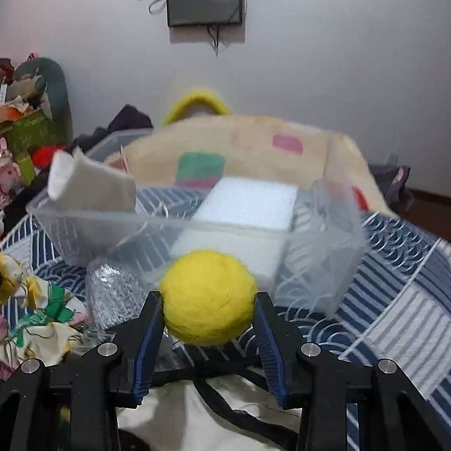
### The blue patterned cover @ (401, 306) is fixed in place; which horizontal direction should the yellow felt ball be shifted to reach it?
right

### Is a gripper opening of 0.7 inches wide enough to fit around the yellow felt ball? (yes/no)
no

